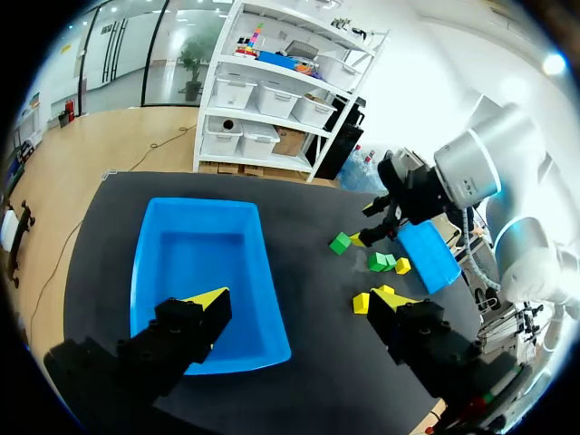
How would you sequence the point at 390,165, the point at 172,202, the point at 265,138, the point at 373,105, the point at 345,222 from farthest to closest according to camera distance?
the point at 373,105 → the point at 265,138 → the point at 345,222 → the point at 390,165 → the point at 172,202

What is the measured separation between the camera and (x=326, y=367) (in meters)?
0.22

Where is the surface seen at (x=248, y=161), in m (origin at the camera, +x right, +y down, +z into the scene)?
(-0.417, -0.498, 1.501)

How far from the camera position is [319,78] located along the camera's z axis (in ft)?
3.93

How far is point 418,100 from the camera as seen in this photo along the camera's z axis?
1.91 metres

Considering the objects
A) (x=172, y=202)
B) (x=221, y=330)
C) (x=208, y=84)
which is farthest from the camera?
(x=208, y=84)

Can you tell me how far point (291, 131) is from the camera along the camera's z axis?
153.9 centimetres

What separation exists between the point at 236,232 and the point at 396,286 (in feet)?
1.23

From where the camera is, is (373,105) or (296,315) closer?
(296,315)

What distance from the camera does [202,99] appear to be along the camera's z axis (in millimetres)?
978

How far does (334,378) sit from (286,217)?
32.2cm

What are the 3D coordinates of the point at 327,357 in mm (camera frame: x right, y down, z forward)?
(44, 208, 236)

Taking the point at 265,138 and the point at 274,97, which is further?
the point at 265,138

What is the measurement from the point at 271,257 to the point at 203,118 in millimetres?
1272

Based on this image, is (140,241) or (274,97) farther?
(274,97)

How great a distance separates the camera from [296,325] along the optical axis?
0.846 feet

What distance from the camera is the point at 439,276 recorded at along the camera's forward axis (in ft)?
1.31

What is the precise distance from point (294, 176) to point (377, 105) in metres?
1.45

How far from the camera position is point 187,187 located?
34.3 cm

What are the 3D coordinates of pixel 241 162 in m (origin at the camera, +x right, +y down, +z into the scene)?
(-0.476, -0.489, 1.484)

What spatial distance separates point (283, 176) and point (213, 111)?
89.7 centimetres

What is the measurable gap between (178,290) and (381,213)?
1.965 ft

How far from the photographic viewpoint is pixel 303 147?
186.3cm
